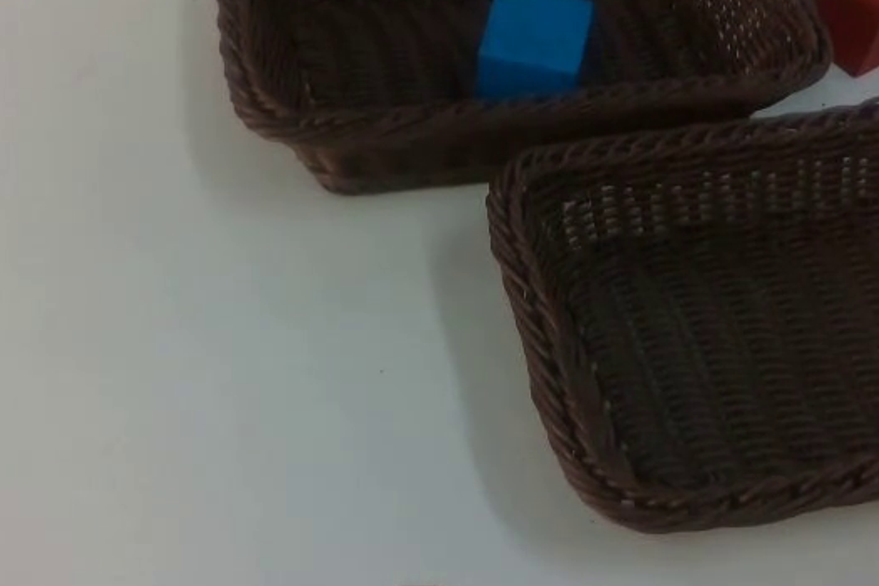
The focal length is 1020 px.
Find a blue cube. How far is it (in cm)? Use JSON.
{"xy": [538, 29], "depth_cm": 50.1}
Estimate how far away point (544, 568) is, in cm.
41.9
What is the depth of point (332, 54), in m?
0.560
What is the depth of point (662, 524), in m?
0.371
